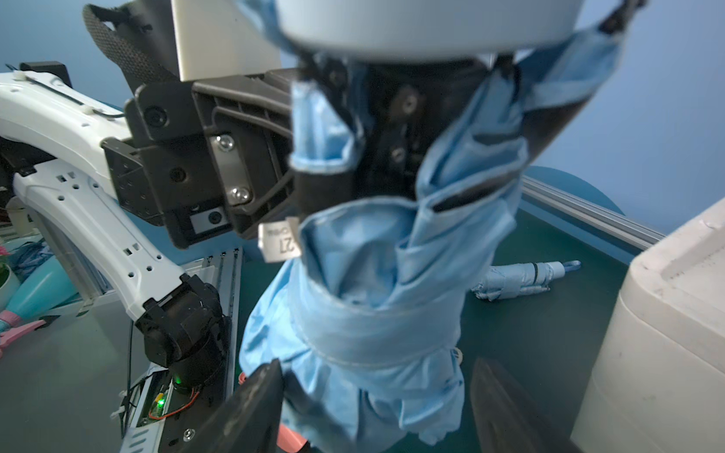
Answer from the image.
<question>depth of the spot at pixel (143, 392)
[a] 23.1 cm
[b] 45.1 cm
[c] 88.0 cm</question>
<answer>[b] 45.1 cm</answer>
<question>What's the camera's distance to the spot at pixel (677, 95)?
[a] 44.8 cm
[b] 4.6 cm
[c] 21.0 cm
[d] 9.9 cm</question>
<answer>[a] 44.8 cm</answer>
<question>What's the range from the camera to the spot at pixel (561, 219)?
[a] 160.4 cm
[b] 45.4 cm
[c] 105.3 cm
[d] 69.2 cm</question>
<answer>[d] 69.2 cm</answer>
